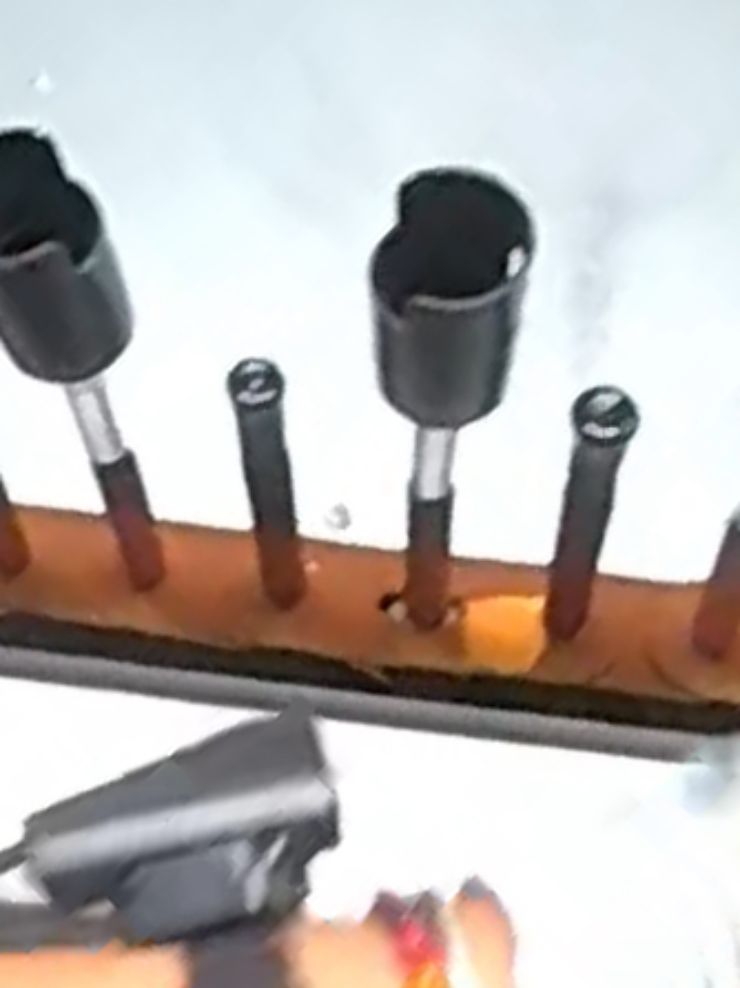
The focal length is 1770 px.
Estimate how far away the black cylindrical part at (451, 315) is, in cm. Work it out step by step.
Edges: (471, 170), (419, 428)
True size ≈ 7.1 cm
Size in the image = sqrt((471 - 419)^2 + (428 - 170)^2) = 263 px
Distance = focal length * true size / size in the image = 1770 * 7.1 / 263 = 47.8 cm
